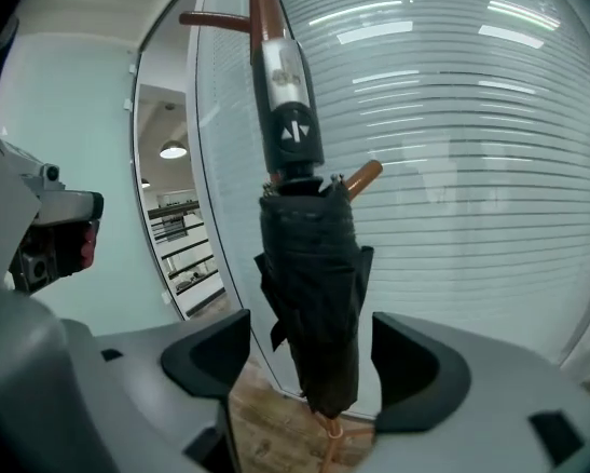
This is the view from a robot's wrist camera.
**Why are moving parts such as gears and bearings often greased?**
Grease reduces friction and wear between the parts as they move.

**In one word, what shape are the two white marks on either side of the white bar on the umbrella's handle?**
Triangular

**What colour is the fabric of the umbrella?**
The umbrella's fabric is black.

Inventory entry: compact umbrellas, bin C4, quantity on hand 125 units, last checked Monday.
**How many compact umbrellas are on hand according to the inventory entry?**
125 units

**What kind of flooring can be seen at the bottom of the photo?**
Brown wood-look flooring

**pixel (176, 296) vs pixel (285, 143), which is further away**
pixel (176, 296)

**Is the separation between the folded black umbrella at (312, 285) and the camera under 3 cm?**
nope

